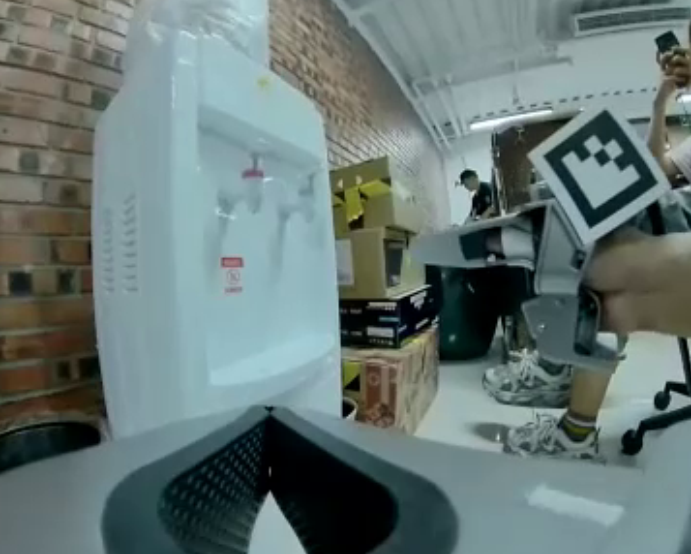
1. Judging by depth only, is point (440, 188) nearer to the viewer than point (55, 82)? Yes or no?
no
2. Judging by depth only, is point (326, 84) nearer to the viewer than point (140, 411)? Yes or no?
no
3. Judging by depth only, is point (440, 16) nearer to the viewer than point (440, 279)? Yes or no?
no
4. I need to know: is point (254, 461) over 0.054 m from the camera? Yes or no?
yes
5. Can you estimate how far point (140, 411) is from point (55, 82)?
Around 0.69 m.
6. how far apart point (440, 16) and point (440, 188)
I get 2.43 m.
